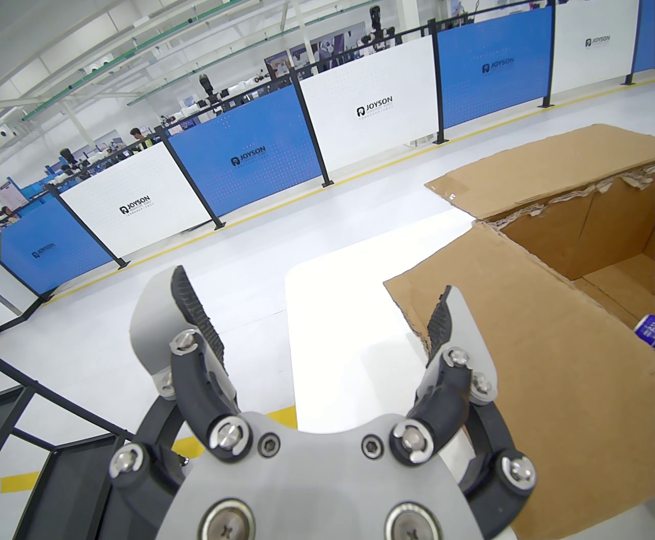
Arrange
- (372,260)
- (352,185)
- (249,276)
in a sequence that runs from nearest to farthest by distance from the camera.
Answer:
(372,260) < (249,276) < (352,185)

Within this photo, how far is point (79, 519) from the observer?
2.582ft

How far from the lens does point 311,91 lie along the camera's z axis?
7.775 feet

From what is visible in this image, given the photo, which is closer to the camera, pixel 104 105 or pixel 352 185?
pixel 352 185

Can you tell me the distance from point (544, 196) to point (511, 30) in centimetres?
370.4

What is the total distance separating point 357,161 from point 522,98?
2.121m

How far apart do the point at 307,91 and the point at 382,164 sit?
3.769 feet

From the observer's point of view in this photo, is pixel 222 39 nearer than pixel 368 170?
No

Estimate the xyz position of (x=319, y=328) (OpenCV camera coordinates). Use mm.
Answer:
(2, 90, 420)

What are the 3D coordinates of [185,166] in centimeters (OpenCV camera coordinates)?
(-141.1, -116.2, 255.5)

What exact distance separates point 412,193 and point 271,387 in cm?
194.3

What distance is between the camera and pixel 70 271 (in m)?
2.957

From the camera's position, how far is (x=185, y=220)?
2876mm

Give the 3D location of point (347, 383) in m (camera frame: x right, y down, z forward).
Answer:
(0.040, 0.148, 0.335)

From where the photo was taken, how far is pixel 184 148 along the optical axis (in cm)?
244.8

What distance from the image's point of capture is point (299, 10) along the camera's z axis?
15.669 ft

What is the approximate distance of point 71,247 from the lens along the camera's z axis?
2.788 metres

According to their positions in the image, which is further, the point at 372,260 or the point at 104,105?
the point at 104,105

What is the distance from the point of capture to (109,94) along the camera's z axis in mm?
4990

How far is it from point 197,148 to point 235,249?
1142 millimetres

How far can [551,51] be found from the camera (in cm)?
243.5

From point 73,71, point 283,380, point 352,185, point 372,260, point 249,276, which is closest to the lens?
point 372,260

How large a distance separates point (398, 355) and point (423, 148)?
327.5 cm
